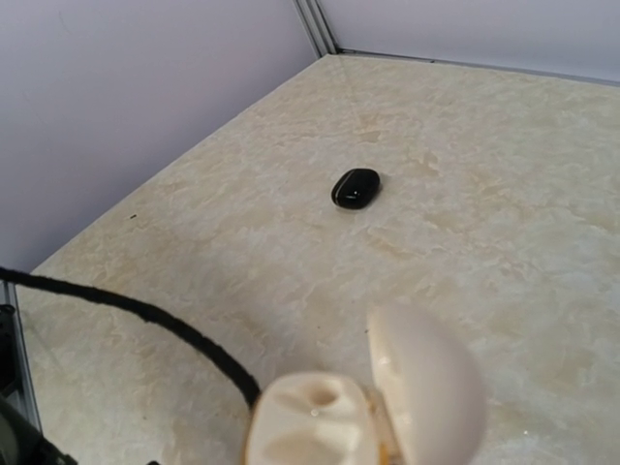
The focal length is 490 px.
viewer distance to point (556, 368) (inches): 12
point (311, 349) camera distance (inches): 16
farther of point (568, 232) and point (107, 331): point (107, 331)
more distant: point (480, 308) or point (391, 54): point (391, 54)
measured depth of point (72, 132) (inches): 30
